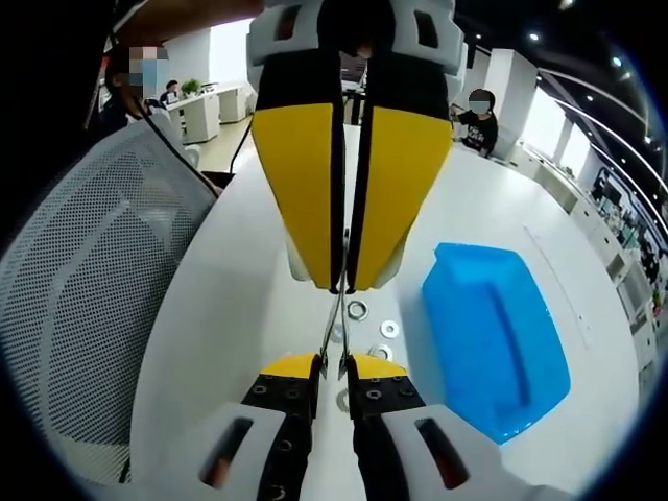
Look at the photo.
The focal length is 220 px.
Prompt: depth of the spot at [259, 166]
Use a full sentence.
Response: Seen from the camera, the spot at [259, 166] lies at a depth of 35.7 centimetres.

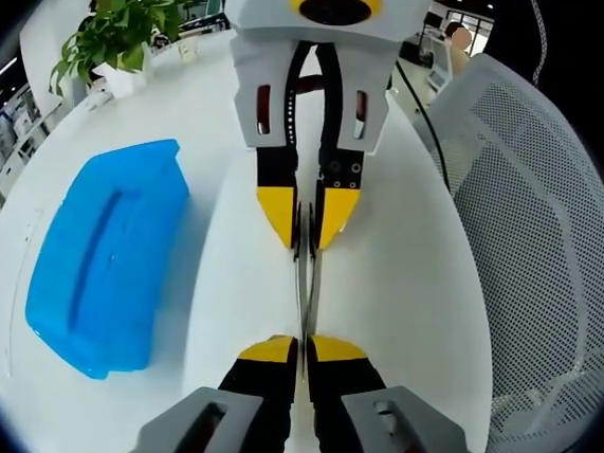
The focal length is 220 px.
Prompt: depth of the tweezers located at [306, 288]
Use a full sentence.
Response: Seen from the camera, the tweezers located at [306, 288] lies at a depth of 13.8 centimetres.

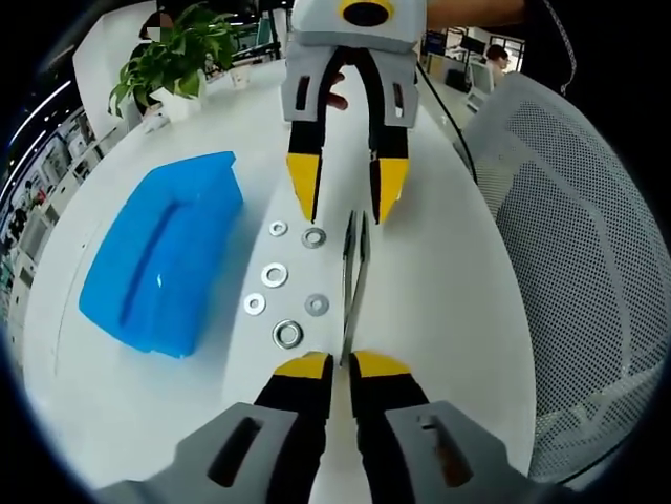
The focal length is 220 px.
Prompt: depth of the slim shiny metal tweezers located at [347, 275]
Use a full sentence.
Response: Seen from the camera, the slim shiny metal tweezers located at [347, 275] lies at a depth of 15.4 centimetres.

